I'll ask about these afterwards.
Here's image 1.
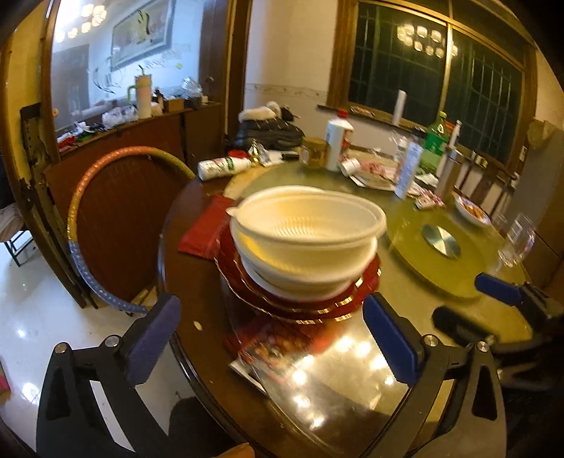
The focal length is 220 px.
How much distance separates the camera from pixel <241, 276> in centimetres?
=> 22.3
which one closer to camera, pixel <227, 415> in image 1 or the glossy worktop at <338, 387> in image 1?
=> pixel <227, 415> in image 1
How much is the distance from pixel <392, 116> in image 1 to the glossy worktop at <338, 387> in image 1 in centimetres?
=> 191.1
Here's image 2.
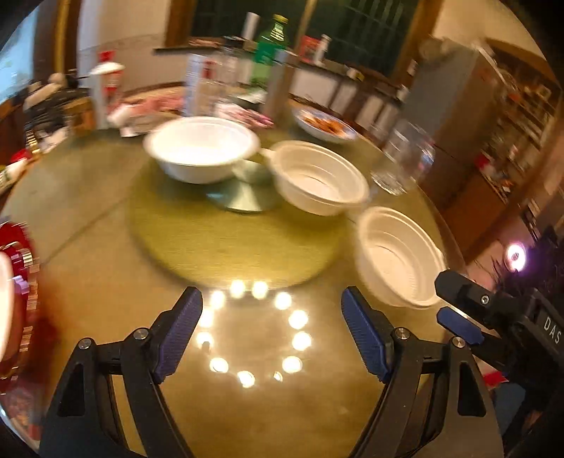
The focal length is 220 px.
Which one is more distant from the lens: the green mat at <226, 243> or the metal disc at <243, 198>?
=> metal disc
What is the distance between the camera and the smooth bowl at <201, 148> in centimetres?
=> 32.6
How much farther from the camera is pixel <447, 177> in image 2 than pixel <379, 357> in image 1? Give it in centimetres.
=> 92.0
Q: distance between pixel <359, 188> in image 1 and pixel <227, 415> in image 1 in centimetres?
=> 59.4
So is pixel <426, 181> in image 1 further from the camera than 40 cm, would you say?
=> Yes.
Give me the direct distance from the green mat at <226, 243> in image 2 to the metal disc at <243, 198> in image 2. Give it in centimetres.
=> 7.9
